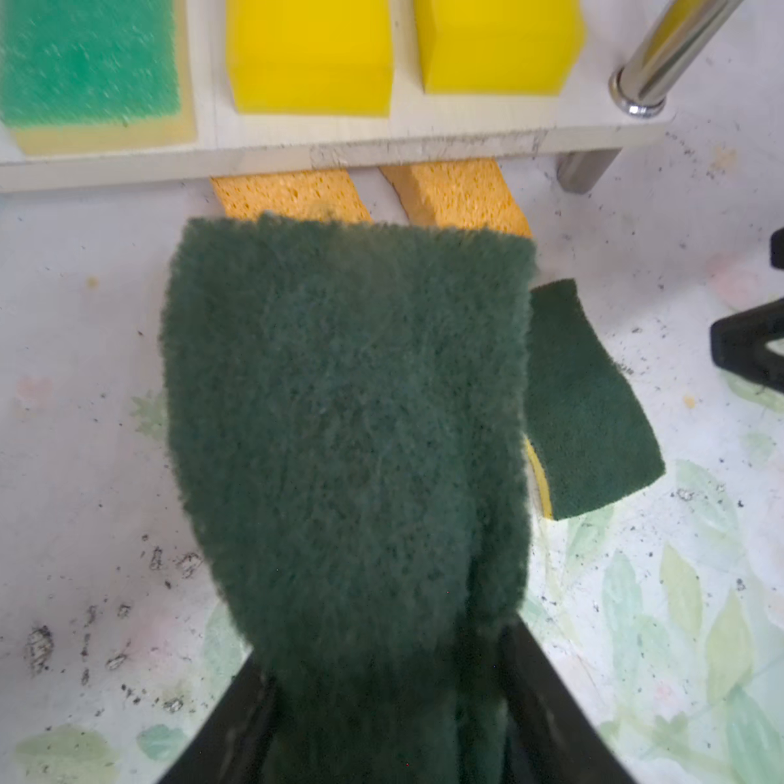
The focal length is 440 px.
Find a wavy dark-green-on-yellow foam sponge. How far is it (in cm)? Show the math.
Location: (345, 338)
Opposite edges: (182, 497), (525, 502)
Apparent span = sqrt((525 - 182)**2 + (502 - 497)**2) = 343 px
Real span ~ 6.2 cm
Distance from the camera = focal length * real span / apparent span = 440 * 6.2 / 343 = 8.0 cm
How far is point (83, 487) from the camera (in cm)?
21.8
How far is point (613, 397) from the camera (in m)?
0.233
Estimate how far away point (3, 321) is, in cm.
23.3
